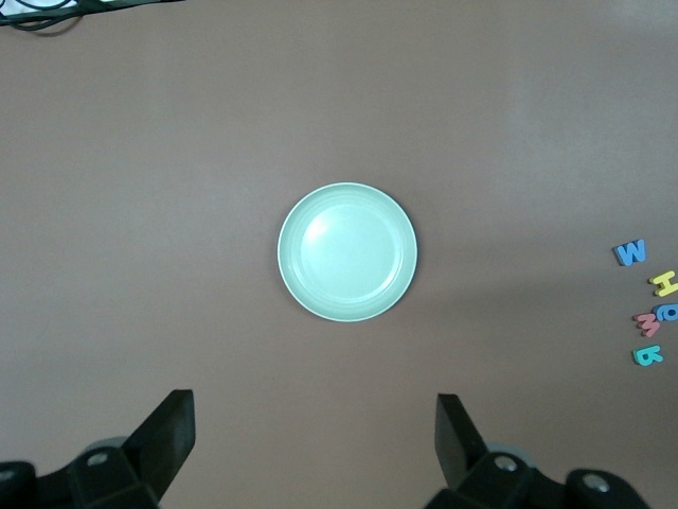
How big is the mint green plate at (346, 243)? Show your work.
Actual span ≈ 20.0 cm
Edge pixels: (347, 182), (347, 321)
Span in pixels = 321 - 182 = 139 px
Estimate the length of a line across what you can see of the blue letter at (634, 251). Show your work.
Actual span ≈ 4.0 cm
Edge pixels: (618, 257), (644, 249)
Span in pixels = sqrt((644 - 618)^2 + (257 - 249)^2) = 27 px
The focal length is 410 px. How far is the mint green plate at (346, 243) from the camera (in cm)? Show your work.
Distance from the camera = focal length * actual span / span in pixels = 410 * 20.0 / 139 = 59.0 cm
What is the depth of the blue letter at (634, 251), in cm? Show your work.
Distance from the camera = focal length * actual span / span in pixels = 410 * 4.0 / 27 = 60.7 cm
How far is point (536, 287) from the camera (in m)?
0.608
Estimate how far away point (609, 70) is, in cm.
57.8
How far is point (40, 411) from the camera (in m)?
0.650
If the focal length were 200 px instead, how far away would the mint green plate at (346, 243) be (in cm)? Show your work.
Distance from the camera = focal length * actual span / span in pixels = 200 * 20.0 / 139 = 28.8 cm
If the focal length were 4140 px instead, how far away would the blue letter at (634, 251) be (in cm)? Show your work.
Distance from the camera = focal length * actual span / span in pixels = 4140 * 4.0 / 27 = 613.3 cm
